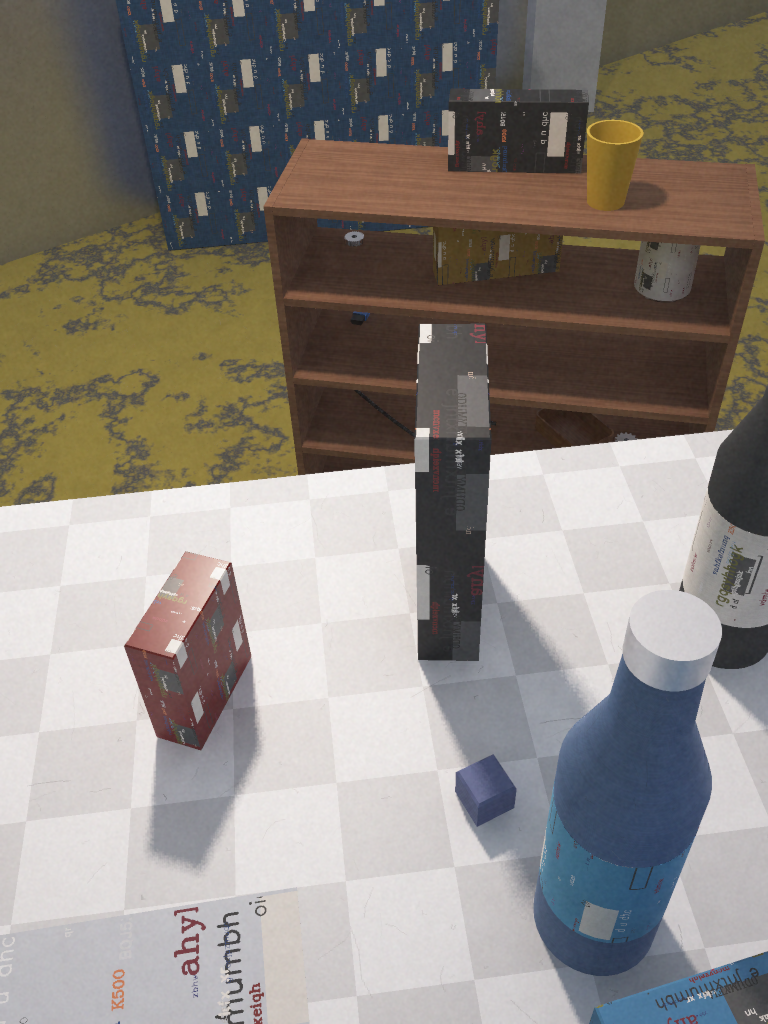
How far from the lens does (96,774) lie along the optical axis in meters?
0.558

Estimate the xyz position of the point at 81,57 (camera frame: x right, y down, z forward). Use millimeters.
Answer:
(-698, -1049, 2293)

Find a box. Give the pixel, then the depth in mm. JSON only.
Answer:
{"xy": [190, 649], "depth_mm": 522}

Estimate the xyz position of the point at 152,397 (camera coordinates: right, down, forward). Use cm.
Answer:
(-48.5, -24.0, 208.0)

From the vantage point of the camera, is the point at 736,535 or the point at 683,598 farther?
the point at 736,535

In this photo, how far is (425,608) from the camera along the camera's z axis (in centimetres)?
57.0

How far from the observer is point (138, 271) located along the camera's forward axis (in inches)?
95.68

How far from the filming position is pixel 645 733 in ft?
1.152

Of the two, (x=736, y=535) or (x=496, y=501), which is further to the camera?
(x=496, y=501)

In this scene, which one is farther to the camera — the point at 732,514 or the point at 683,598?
the point at 732,514

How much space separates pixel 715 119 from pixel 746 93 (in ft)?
0.718

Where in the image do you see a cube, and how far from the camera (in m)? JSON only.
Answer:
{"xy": [485, 790], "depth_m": 0.518}

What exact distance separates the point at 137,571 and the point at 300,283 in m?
0.787

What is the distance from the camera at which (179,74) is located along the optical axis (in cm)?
219.2

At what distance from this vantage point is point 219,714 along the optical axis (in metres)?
0.581

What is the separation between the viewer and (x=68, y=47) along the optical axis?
7.428ft

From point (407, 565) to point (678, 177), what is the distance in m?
0.841

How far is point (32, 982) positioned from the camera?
0.480 metres

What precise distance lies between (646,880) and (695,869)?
4.94 inches
